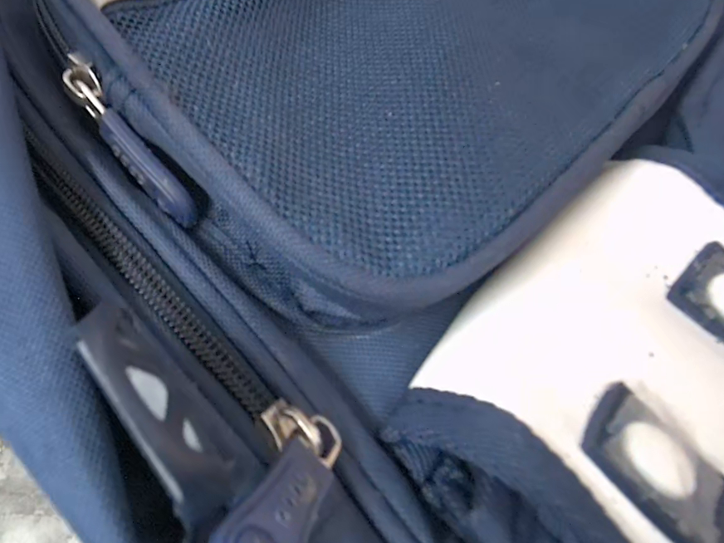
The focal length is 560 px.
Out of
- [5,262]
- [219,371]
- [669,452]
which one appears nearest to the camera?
[5,262]

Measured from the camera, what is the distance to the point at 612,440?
0.122 meters

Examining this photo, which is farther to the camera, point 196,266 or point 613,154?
point 613,154

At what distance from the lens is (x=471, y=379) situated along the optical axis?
0.404 feet

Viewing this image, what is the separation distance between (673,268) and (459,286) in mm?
60

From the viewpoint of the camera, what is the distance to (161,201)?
112mm

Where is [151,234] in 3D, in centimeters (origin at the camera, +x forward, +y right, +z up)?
(11.0, -4.3, 0.7)

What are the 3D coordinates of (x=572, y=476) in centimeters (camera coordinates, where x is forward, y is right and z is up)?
(11.9, 3.5, -3.5)

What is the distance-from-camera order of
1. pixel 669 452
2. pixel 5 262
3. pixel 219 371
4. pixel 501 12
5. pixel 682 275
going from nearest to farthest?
pixel 5 262 < pixel 219 371 < pixel 669 452 < pixel 682 275 < pixel 501 12

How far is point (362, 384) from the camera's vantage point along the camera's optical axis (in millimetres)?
121

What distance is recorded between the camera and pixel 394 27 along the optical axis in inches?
6.36

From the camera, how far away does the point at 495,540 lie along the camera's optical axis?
115mm

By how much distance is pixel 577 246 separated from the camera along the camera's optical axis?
154mm

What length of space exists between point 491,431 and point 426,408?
0.012 metres

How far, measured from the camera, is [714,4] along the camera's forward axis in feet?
0.731

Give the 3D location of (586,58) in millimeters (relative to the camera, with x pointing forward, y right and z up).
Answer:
(185, 57, 55)

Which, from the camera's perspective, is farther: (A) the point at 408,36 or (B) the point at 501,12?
(B) the point at 501,12

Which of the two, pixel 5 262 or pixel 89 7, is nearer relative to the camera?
pixel 5 262

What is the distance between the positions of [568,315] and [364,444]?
5.3 centimetres

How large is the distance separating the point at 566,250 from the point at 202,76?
92 millimetres

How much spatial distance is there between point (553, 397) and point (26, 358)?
0.100m

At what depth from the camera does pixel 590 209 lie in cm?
16.1

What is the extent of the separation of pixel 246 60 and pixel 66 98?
44mm
